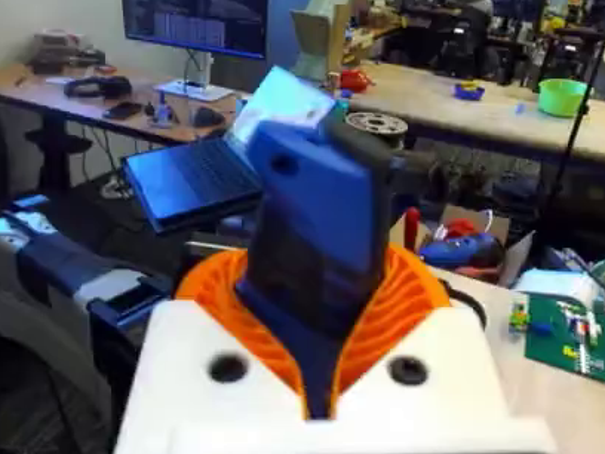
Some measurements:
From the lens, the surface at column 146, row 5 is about 1891 mm away.
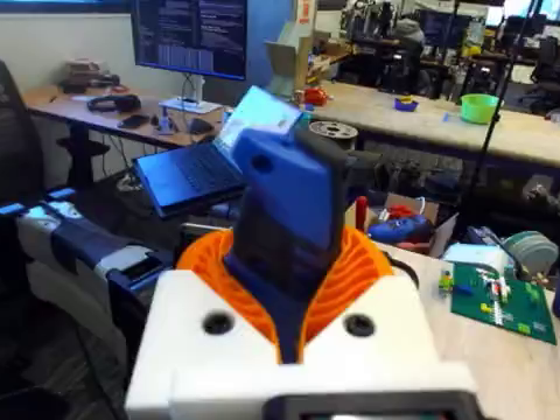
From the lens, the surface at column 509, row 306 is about 730 mm away.
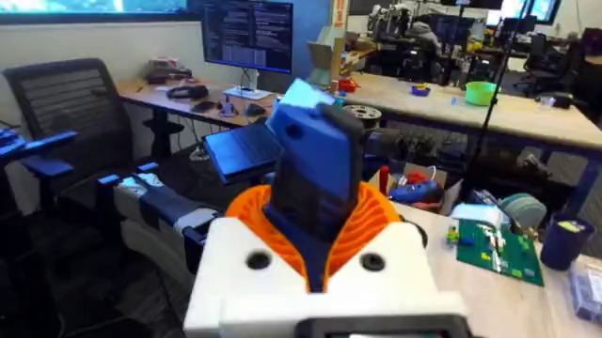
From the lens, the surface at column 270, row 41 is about 1801 mm away.
